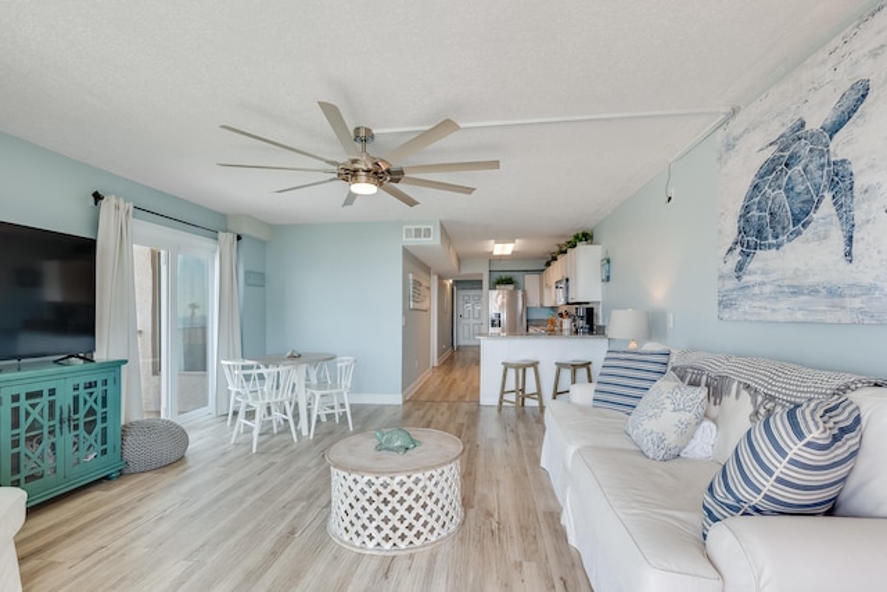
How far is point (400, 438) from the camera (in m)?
2.42
